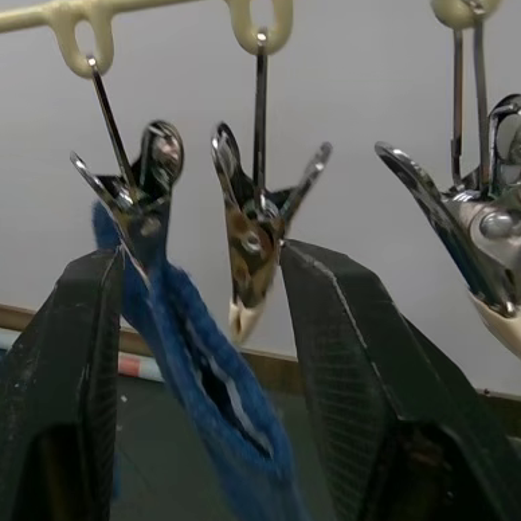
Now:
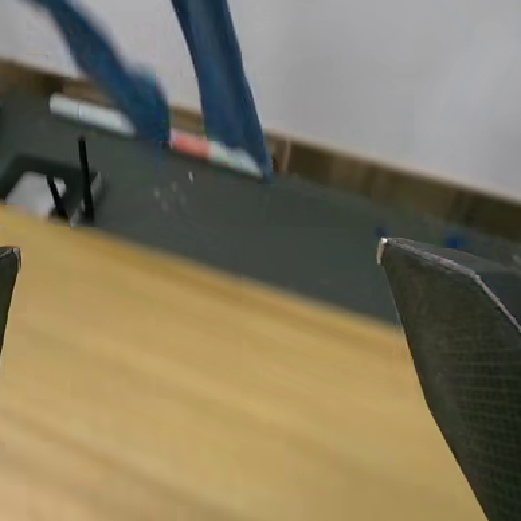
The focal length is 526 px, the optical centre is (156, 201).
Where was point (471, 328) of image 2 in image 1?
on the gripper
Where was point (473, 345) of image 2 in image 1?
on the gripper
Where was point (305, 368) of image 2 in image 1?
out of view
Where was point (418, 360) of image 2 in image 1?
on the gripper
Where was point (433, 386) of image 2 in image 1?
on the gripper
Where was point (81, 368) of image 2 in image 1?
out of view
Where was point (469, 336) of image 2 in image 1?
on the gripper
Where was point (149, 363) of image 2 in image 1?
out of view
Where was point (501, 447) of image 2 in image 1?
on the gripper
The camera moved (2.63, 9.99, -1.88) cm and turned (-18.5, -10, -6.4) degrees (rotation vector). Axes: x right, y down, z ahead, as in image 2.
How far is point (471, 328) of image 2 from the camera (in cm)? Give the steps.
Match in image 1: it moves with the camera, so can't triangulate
Depth by eye ≈ 7.5 cm
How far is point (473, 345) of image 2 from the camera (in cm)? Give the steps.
Match in image 1: it moves with the camera, so can't triangulate
Depth by eye ≈ 7.5 cm
